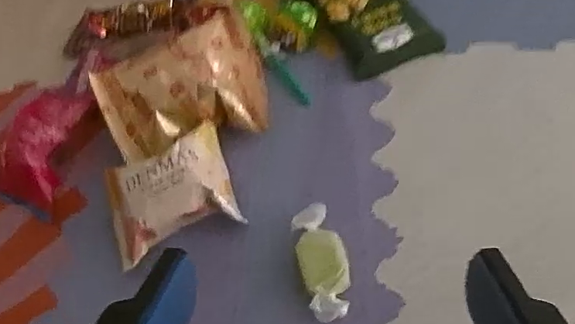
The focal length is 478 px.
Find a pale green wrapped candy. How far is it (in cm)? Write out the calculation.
Location: (322, 261)
Opposite edges: (298, 270), (348, 255)
Apparent size = sqrt((348 - 298)^2 + (270 - 255)^2) = 52 px
True size: about 1.9 cm
Depth = focal length * true size / apparent size = 478 * 1.9 / 52 = 17.5 cm
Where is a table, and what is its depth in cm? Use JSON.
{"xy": [556, 133], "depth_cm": 20.9}
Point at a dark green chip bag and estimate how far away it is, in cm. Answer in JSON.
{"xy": [374, 24], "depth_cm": 24.7}
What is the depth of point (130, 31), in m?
0.272
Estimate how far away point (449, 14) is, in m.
0.270
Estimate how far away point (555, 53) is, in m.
0.241
